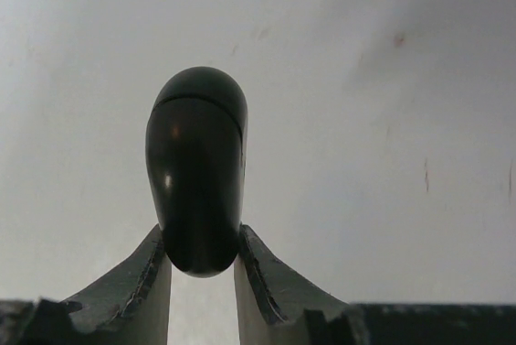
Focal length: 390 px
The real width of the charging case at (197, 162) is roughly twenty-four millimetres.
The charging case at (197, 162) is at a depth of ninety-one millimetres.
